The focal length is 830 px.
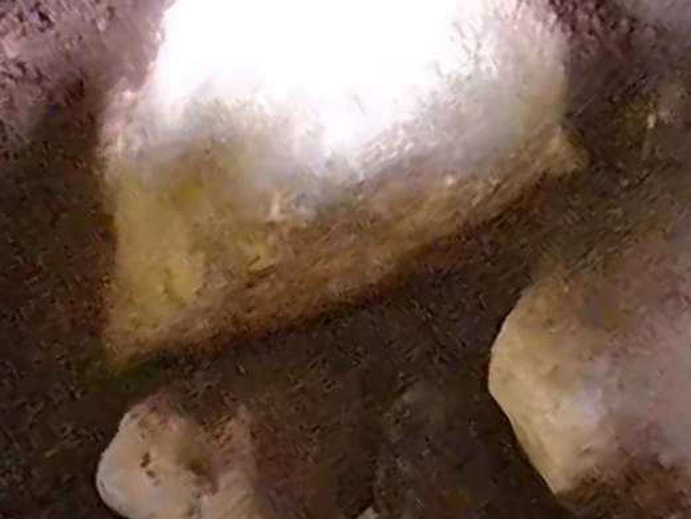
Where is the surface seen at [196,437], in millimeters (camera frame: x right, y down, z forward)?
(-86, 102, 495)

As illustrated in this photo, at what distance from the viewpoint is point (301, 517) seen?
0.510m

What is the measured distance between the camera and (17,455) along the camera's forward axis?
0.566m

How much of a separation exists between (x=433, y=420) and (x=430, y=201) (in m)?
0.144

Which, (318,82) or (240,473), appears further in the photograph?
(240,473)

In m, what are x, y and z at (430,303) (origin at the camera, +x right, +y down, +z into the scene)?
(0.051, 0.025, 0.502)

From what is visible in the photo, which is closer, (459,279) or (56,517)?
(459,279)

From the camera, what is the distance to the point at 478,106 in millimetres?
402

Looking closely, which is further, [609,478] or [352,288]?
[352,288]

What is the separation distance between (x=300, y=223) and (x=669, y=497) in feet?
0.735

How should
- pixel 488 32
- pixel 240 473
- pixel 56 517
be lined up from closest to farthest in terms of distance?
1. pixel 488 32
2. pixel 240 473
3. pixel 56 517

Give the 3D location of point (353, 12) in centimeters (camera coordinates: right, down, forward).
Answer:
(0.4, -12.5, 41.3)

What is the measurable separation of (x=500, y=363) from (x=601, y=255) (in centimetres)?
7.9

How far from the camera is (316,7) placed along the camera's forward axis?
16.80 inches

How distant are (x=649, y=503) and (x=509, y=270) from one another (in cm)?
14.7

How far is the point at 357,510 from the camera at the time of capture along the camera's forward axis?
51.6cm

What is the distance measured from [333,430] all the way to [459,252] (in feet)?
0.425

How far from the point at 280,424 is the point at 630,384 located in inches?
8.02

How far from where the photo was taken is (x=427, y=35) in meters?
0.391

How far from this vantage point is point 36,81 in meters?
0.599

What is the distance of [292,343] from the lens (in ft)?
1.648

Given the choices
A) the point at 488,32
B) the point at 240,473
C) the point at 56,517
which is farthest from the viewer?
the point at 56,517

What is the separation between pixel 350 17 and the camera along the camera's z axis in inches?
16.28
